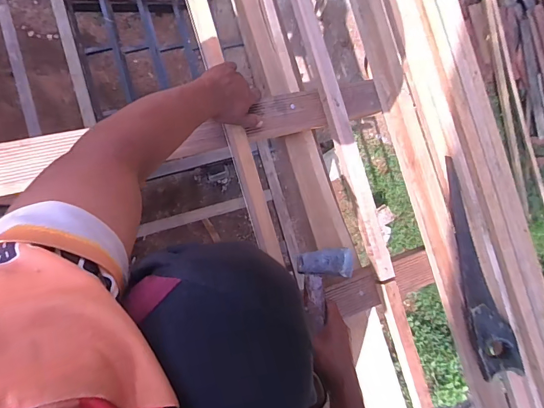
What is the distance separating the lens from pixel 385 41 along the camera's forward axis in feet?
2.550

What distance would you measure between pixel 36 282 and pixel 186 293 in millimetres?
73

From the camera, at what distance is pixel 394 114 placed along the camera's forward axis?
77.2 centimetres

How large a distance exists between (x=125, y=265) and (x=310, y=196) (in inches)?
21.86

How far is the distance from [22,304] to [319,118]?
662 mm

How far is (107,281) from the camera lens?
217mm

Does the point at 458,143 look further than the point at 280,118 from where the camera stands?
Yes

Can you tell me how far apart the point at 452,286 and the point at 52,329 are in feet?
2.529

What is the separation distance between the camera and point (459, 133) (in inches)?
31.95

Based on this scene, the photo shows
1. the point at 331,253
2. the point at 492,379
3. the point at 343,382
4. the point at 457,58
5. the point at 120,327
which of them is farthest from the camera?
the point at 457,58

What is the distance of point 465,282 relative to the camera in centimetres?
77.7

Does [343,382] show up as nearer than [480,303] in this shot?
Yes

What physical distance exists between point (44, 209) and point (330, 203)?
0.604 metres

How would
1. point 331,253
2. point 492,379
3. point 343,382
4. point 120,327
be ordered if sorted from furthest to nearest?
point 492,379, point 331,253, point 343,382, point 120,327

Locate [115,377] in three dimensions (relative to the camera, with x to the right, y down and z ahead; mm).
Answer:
(-70, 78, 169)

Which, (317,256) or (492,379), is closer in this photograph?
(317,256)

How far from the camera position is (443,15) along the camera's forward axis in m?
0.830

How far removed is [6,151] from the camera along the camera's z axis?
0.562 m

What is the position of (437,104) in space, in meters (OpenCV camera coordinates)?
(0.359, -0.216, 0.806)

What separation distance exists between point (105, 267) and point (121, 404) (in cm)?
8.0

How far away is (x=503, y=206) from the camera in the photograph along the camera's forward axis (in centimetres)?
82.7

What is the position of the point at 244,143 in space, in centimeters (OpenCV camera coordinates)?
(-4.8, -10.6, 64.9)

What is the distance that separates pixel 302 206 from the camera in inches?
30.76
